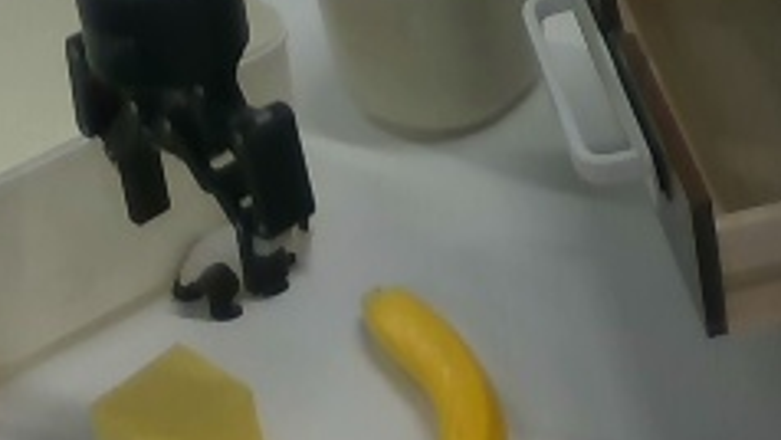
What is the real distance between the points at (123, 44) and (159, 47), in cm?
1.6
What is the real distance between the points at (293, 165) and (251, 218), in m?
0.036
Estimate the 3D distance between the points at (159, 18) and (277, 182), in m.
0.092
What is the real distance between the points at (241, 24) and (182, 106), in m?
0.047
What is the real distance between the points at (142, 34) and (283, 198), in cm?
10.5
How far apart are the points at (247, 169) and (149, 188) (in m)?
0.126
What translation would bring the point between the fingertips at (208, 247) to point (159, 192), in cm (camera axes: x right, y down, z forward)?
-2.8, -2.6, 2.5
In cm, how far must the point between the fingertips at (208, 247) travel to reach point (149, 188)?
4.7
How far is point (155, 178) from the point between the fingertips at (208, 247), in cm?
4.8
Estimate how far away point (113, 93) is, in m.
0.995
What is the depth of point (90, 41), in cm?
89.1
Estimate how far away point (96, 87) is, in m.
0.972
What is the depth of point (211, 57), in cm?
88.9
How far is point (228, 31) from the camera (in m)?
0.893
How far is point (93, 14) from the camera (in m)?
0.877
